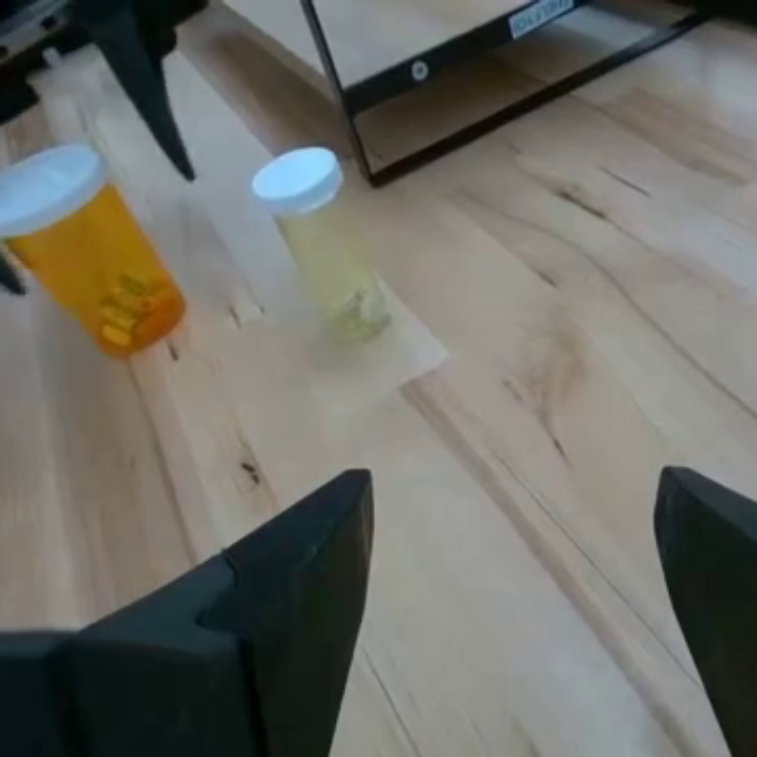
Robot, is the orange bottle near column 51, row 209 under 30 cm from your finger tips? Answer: yep
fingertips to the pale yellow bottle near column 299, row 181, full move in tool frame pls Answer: left 5.4 cm, then up 3.9 cm, then forward 10.9 cm
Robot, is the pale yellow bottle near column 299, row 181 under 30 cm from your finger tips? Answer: yep
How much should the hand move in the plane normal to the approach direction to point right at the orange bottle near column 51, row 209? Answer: left 13.8 cm, then up 3.0 cm
